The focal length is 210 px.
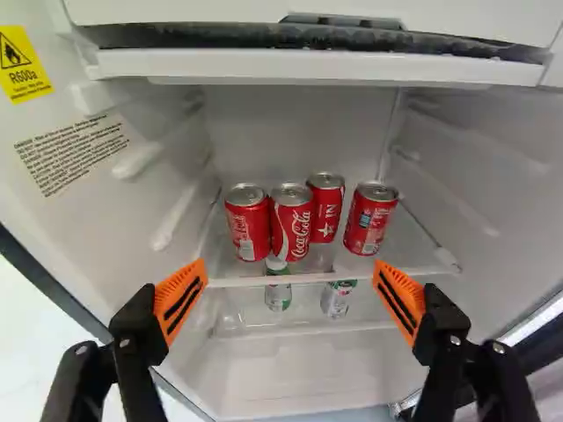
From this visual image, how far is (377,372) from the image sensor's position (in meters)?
0.515

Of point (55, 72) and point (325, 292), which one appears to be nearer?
point (55, 72)

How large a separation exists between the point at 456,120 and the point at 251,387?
654 mm

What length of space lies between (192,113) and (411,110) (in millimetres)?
386

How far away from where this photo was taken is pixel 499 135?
0.239 metres

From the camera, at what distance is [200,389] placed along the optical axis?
340 mm

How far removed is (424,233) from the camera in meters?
0.366

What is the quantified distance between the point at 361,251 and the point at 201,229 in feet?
0.844

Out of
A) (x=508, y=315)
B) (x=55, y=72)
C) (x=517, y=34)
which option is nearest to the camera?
(x=55, y=72)

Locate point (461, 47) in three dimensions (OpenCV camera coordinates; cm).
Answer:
(13.1, -13.2, 15.5)

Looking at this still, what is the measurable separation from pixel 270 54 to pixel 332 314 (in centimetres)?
41.6

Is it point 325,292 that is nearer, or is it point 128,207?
point 128,207

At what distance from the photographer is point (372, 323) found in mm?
417

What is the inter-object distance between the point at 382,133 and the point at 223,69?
15.50 inches

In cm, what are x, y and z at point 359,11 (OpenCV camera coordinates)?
(4.3, -12.9, 12.6)

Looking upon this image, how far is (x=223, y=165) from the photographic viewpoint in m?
0.450

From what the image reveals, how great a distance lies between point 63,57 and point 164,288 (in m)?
0.156

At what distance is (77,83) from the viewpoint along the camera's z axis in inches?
5.21

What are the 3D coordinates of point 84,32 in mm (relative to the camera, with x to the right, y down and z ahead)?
(-130, -119, 125)

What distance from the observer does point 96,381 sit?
0.328 ft

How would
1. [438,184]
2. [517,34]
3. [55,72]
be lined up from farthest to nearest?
[438,184] > [517,34] > [55,72]

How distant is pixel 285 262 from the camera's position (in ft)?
1.112
